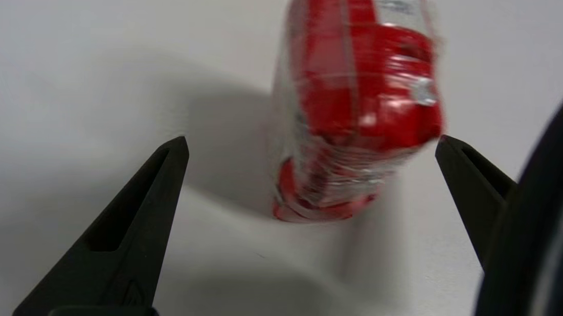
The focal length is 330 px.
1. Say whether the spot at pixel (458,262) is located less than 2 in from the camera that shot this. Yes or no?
No
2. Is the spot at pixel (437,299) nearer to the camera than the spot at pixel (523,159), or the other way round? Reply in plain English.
The spot at pixel (437,299), by the look of it.
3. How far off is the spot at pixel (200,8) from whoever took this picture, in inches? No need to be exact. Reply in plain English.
Roughly 7 in.
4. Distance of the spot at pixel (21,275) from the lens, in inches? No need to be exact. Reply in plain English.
Somewhere near 5 in.
